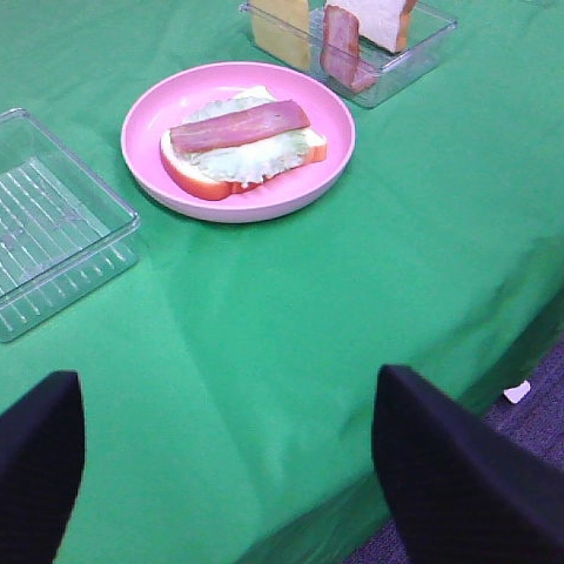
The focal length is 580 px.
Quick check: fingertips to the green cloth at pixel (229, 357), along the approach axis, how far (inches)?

~10.0 inches

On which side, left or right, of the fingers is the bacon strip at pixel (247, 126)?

right

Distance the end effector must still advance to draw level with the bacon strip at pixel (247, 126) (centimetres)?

~43.0 centimetres

